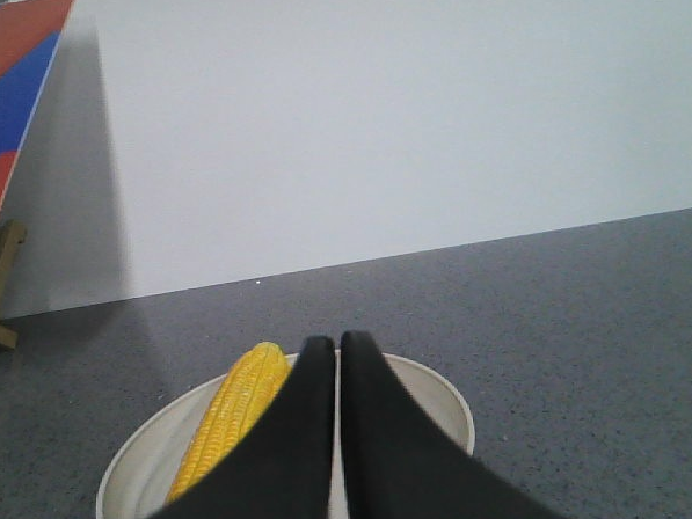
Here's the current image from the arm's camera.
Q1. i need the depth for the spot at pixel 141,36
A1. ~60.4 centimetres

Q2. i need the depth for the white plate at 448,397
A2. ~33.5 centimetres

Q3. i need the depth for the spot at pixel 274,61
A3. ~61.4 centimetres

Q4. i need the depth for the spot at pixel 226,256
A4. ~68.5 centimetres

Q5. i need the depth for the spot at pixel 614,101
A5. ~64.1 centimetres

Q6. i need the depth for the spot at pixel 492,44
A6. ~61.5 centimetres

